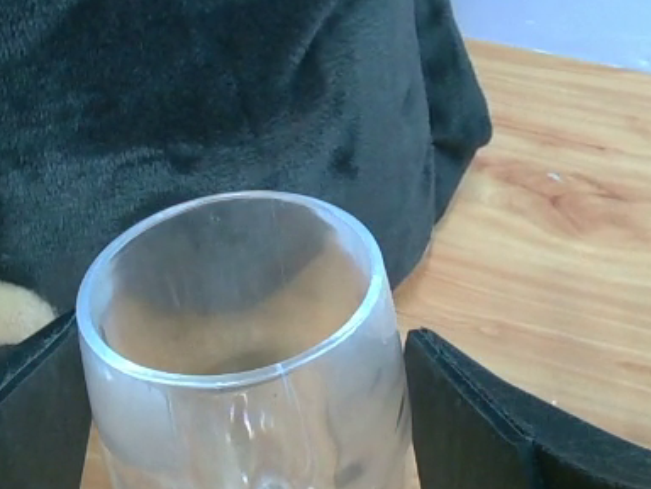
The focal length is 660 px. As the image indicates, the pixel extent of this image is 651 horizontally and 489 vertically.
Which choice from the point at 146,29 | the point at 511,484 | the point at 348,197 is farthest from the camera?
the point at 348,197

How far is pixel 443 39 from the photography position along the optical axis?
1.076ft

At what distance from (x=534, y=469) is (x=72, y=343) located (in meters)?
0.084

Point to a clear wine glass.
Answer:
[248, 387]

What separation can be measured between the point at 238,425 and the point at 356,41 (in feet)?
0.502

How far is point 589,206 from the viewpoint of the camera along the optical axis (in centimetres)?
42.4

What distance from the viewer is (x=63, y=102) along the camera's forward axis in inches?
6.61

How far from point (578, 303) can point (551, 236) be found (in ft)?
0.154

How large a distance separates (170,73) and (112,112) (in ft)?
0.063

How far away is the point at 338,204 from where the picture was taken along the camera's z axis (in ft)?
0.812

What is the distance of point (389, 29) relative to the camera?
0.244 meters

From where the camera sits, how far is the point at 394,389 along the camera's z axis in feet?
0.440

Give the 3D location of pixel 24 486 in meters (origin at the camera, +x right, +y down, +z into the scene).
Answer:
(-0.046, 0.037, 0.095)

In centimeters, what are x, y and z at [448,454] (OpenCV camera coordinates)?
(2.2, 3.7, 12.0)

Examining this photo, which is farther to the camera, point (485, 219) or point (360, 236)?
point (485, 219)

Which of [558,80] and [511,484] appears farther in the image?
[558,80]

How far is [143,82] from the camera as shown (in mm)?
176

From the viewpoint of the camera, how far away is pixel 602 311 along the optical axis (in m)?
0.376
